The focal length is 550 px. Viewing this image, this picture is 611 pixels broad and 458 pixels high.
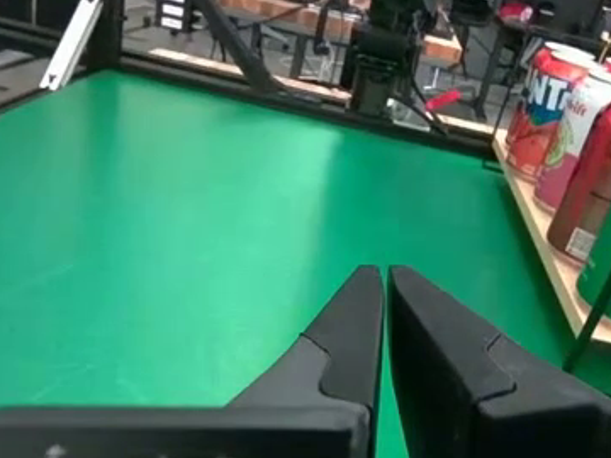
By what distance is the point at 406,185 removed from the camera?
1.918ft

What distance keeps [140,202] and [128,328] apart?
0.153 meters

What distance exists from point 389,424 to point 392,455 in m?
0.017

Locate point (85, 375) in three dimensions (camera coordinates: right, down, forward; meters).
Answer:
(-0.112, 0.075, 0.295)

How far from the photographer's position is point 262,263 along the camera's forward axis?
0.412m

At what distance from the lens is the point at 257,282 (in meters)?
0.392

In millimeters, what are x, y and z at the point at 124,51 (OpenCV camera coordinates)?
(-249, -246, 768)

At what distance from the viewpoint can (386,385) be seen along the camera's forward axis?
0.986ft

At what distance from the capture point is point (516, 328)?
38.8 centimetres

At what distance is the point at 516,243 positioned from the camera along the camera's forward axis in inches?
20.06

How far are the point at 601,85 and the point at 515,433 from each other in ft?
1.468

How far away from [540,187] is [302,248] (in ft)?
0.732

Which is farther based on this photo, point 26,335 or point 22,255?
point 22,255

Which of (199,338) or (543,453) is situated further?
(199,338)

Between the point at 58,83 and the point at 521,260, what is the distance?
0.541 meters

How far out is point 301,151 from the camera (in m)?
0.614

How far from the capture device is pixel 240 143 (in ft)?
1.976

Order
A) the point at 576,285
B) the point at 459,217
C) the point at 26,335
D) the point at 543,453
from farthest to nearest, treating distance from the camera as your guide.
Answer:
the point at 459,217
the point at 576,285
the point at 26,335
the point at 543,453

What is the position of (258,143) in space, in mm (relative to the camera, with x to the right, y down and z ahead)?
(-51, -95, 612)

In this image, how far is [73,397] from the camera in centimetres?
28.1

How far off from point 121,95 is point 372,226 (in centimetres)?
36.3

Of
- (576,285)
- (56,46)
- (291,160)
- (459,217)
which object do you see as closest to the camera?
(576,285)
